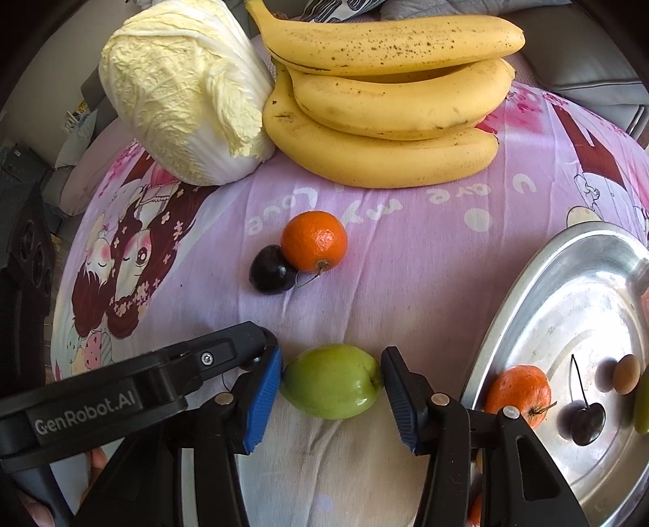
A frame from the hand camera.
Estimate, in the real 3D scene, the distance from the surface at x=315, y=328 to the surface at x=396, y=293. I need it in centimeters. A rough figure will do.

5

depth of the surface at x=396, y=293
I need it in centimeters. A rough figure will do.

13

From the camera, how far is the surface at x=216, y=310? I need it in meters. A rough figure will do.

0.16

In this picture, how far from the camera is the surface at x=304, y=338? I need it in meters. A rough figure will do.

0.14

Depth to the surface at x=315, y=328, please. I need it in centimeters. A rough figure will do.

14

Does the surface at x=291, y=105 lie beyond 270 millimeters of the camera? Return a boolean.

false

